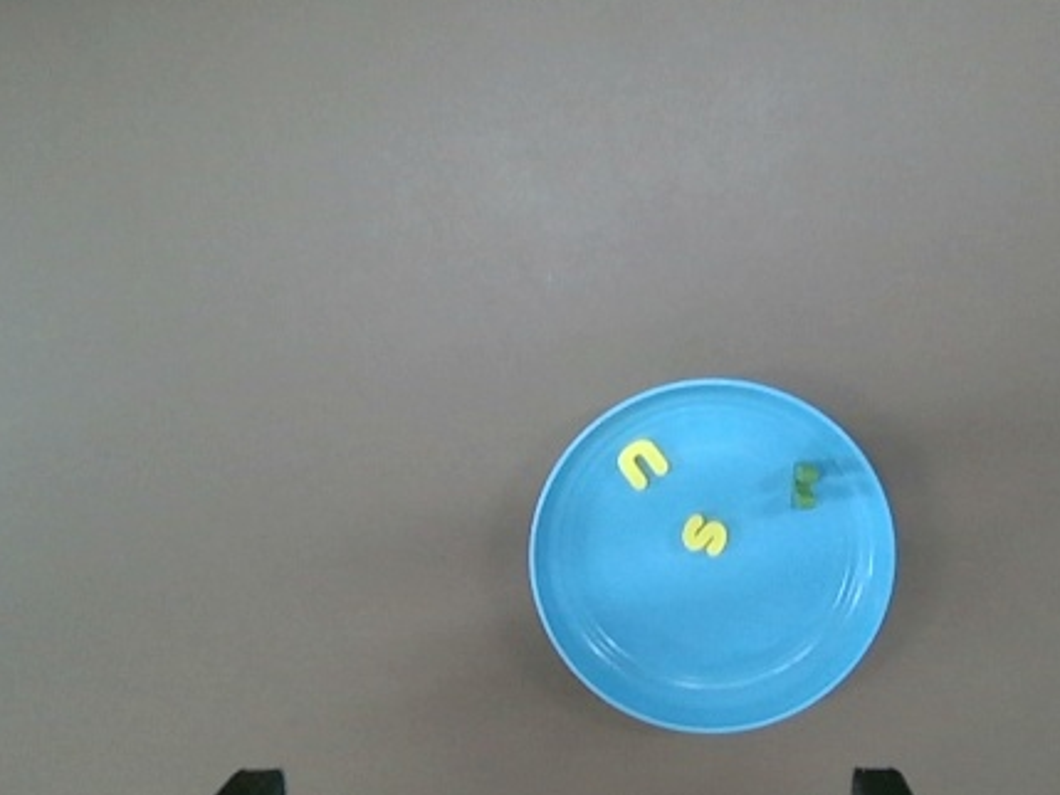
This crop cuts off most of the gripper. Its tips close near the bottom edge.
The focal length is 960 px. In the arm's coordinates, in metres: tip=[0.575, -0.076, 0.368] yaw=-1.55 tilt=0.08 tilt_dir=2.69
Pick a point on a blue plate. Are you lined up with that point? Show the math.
Blue plate: at (710, 603)
Spot straight below the gripper: (639, 435)
Gap right in the image ≈ 0.038 m
Gap up in the image ≈ -0.097 m
Image right, in the arm's axes = (cos(yaw), sin(yaw)) = (cos(-1.55), sin(-1.55)) = (0.021, -1.000)
Image up, in the arm's axes = (-sin(yaw), cos(yaw)) = (1.000, 0.021)
Move = gap right × image right + gap up × image up = 0.038 × (0.021, -1.000) + (-0.097) × (1.000, 0.021) = (-0.096, -0.040) m
New position = tip + move = (0.575, -0.076) + (-0.096, -0.040) = (0.479, -0.116) m
Distance to move = √((-0.096)² + (-0.040)²) = 0.104 m
Lined up (within 0.02 m)? 0.104 ≥ 0.02, so no
